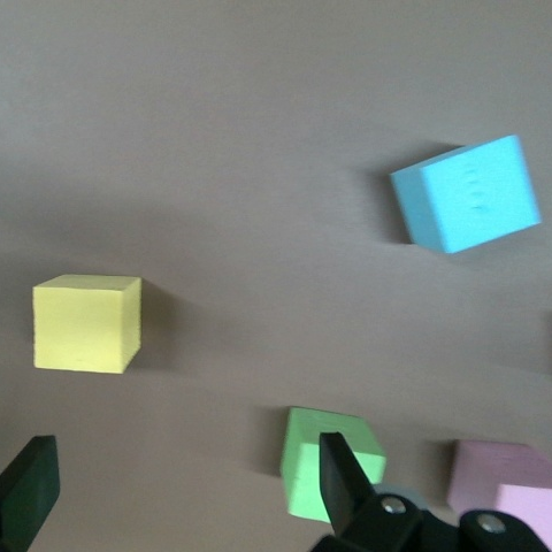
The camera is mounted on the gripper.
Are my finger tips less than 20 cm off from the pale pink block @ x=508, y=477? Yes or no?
no

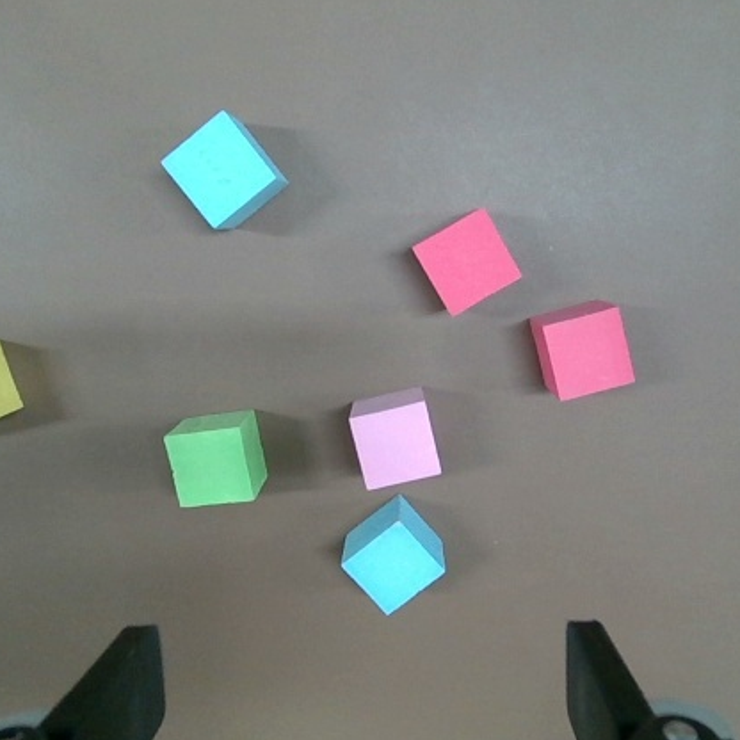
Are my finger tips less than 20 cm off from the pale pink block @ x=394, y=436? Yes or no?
no

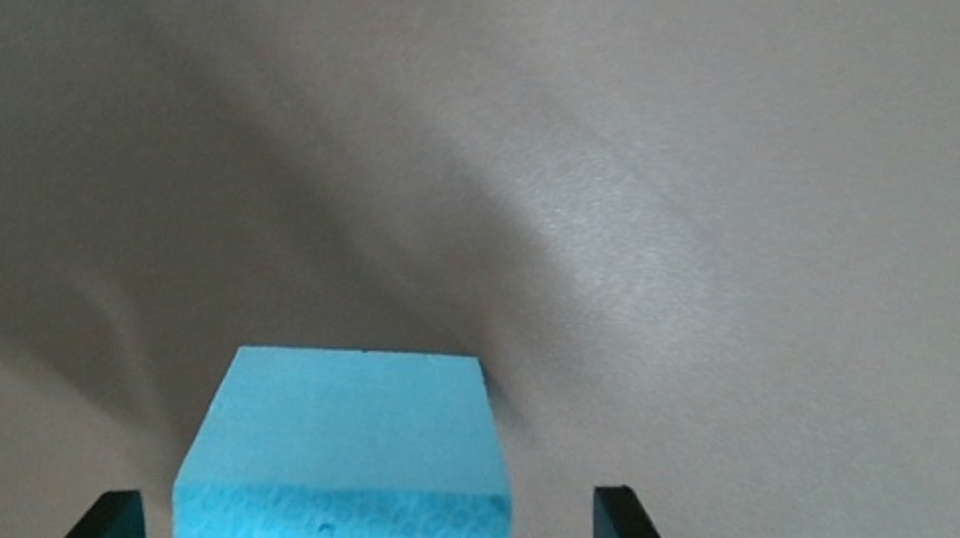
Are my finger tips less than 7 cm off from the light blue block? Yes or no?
yes

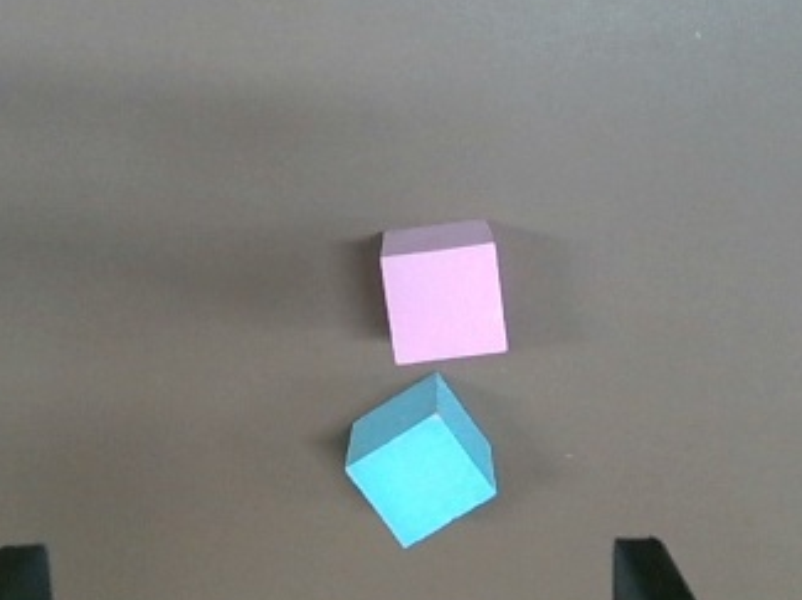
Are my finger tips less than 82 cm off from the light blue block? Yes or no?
yes

